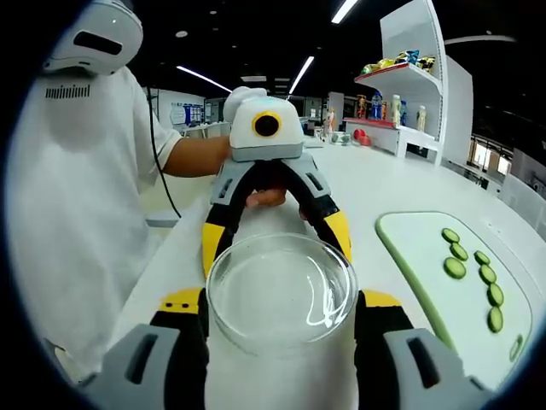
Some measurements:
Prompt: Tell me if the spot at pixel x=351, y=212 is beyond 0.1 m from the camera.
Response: yep

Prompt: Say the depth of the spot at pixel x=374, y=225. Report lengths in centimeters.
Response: About 21.1 cm from the camera.

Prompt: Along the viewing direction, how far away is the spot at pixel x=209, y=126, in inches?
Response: 219.7 in.

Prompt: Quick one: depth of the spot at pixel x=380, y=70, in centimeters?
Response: The depth is 77.2 cm.

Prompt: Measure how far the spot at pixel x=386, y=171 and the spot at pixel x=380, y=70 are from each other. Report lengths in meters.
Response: Just about 0.867 m.

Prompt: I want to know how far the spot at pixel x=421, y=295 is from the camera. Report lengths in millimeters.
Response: The camera is 107 mm from the spot at pixel x=421, y=295.

